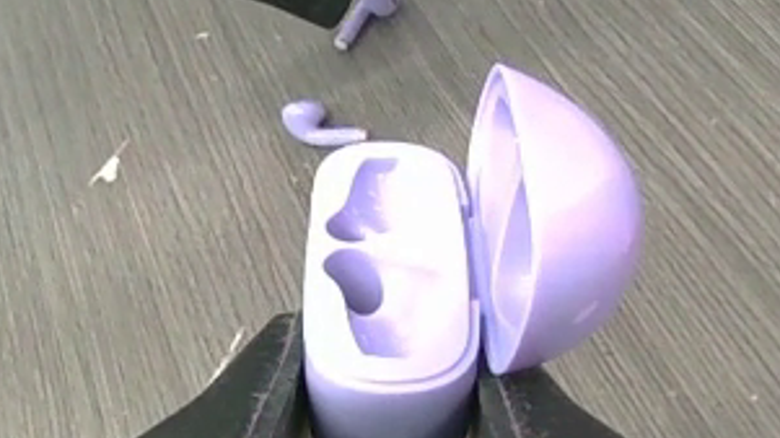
- Any idea how wide the lilac charging case located at <444, 273> is? Reply in plain English.
- The lilac charging case located at <444, 273> is roughly 4.5 cm across.
- For this photo, is the lilac charging case located at <444, 273> or the lilac earbud located at <379, 1> closer to the camera? Reply in plain English.
- In the depth comparison of the lilac charging case located at <444, 273> and the lilac earbud located at <379, 1>, the closer one is the lilac charging case.
